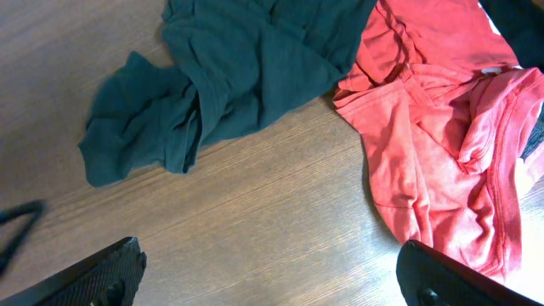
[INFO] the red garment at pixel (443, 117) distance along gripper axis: 10.1 in
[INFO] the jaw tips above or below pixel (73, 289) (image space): above
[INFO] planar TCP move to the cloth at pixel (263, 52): 0.4 in left, 1.5 in up
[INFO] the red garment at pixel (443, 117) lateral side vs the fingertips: right
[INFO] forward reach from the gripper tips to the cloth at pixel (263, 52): 13.1 in
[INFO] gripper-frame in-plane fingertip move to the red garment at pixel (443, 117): 8.4 in right, 1.2 in down
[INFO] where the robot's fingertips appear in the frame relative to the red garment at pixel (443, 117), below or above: below
